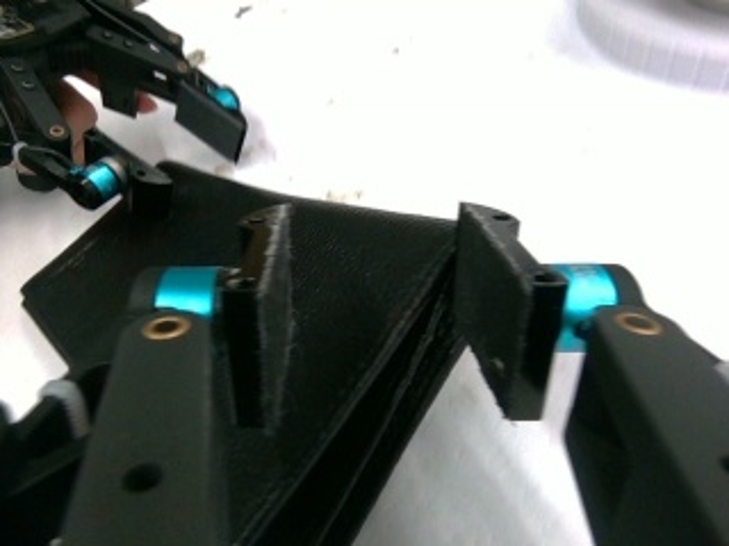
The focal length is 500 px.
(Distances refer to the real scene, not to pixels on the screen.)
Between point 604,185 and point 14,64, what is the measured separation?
9.11 inches

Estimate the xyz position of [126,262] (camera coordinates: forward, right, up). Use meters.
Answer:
(0.190, -0.095, 0.004)

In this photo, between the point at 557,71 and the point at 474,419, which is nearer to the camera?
the point at 474,419

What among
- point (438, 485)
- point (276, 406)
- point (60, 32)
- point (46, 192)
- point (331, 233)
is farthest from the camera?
point (46, 192)

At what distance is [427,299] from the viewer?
12.7 centimetres

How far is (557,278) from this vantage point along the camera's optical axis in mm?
82

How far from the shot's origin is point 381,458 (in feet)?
0.414

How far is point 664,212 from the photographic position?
0.166 meters

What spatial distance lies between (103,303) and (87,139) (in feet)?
0.214

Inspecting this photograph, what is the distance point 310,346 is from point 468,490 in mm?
55

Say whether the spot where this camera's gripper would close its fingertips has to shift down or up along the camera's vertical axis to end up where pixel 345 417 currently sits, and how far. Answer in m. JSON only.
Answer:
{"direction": "down", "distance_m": 0.024}

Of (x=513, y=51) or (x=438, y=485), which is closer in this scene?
(x=438, y=485)

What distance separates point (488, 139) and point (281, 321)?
14.7 cm

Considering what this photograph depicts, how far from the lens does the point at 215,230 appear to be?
187mm

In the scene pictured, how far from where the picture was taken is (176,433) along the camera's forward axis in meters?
0.053

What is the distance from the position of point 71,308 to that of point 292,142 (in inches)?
4.99

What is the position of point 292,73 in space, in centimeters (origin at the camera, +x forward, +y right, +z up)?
(29.0, -4.3, 11.8)

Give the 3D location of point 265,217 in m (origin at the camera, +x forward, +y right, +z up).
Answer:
(0.106, -0.022, 0.012)

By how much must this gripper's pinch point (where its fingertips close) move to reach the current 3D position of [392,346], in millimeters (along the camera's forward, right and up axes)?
(11, 5, -12)

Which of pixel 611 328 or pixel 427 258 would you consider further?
pixel 427 258

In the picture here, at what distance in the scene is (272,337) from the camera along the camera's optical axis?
90mm

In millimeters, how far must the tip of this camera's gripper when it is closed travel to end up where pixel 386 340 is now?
16

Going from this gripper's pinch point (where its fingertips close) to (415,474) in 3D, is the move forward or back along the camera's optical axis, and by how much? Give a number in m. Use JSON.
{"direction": "forward", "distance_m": 0.021}

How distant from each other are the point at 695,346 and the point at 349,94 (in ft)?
0.730

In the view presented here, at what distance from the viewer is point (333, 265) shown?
0.482ft

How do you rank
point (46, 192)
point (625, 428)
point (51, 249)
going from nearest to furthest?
point (625, 428), point (51, 249), point (46, 192)

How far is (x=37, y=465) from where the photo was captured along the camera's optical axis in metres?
0.058
